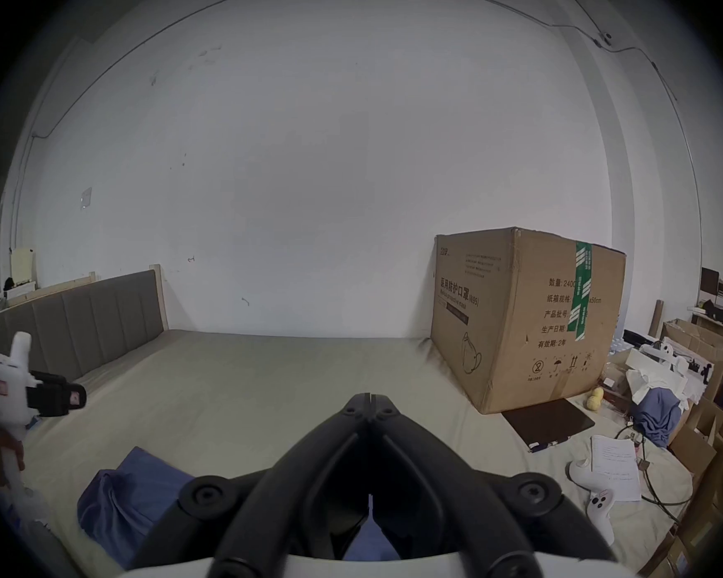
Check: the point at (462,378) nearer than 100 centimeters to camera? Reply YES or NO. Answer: YES
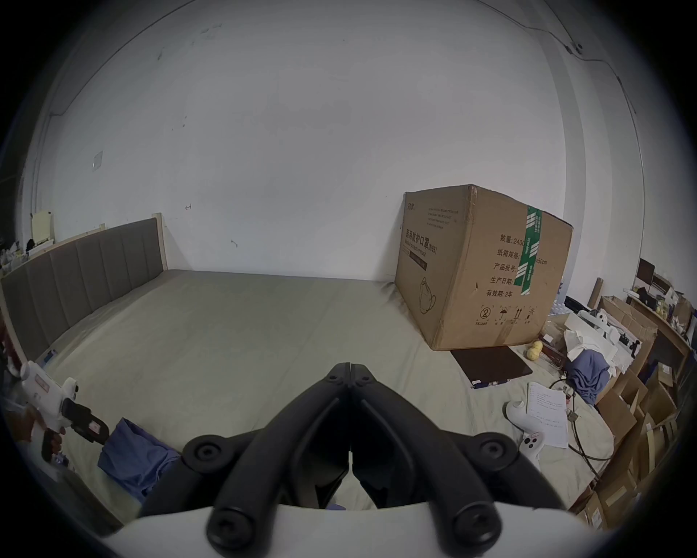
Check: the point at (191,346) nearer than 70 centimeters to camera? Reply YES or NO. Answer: YES
